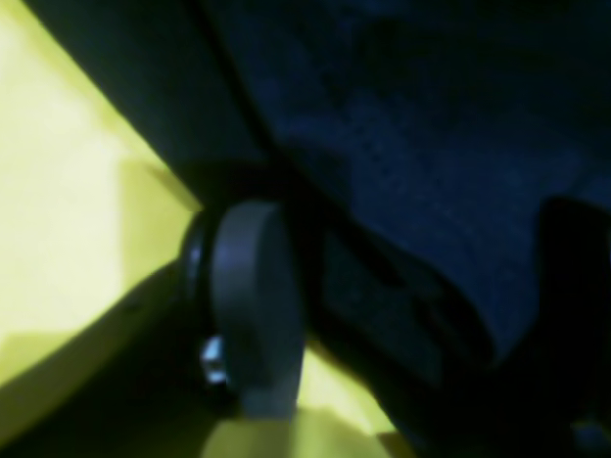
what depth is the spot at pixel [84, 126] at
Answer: around 11.5 cm
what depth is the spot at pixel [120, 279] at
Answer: around 12.5 cm
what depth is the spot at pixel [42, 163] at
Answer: around 11.7 cm
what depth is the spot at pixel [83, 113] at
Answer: around 11.3 cm
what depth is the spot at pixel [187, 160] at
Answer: around 10.7 cm
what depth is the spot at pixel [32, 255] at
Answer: around 12.1 cm
